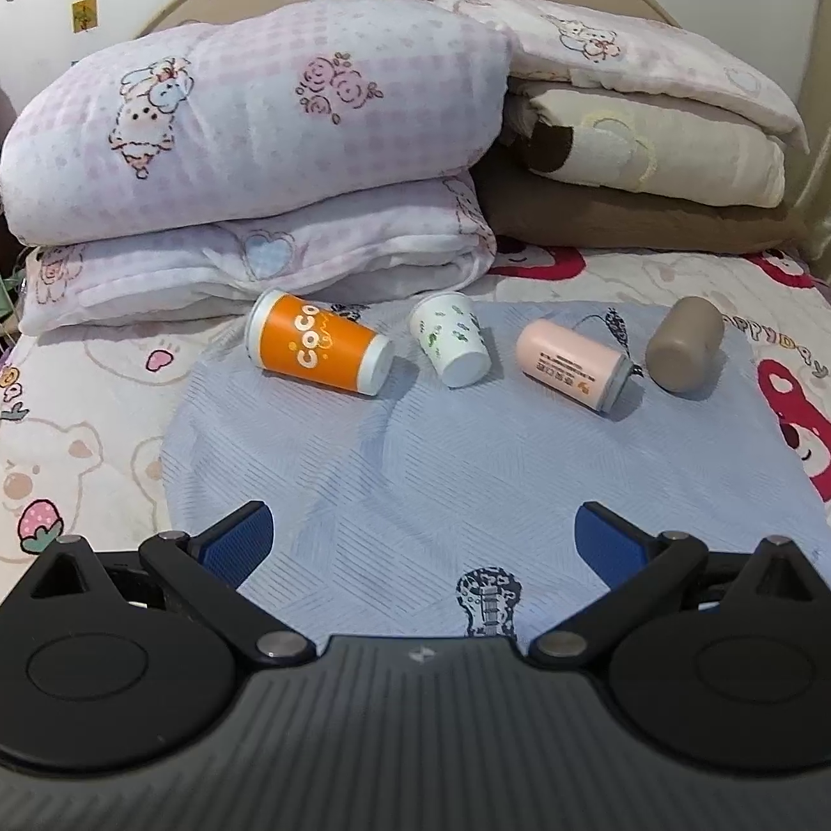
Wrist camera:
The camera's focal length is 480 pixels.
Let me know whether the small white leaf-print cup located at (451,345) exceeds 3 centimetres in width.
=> Yes.
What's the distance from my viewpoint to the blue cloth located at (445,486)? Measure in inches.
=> 16.2 inches.
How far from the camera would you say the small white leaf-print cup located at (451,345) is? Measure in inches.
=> 18.0 inches.
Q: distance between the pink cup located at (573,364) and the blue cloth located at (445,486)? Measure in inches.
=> 6.6 inches.
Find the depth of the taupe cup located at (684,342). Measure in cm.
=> 44.0 centimetres.
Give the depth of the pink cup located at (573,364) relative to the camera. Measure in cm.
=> 44.0 centimetres.
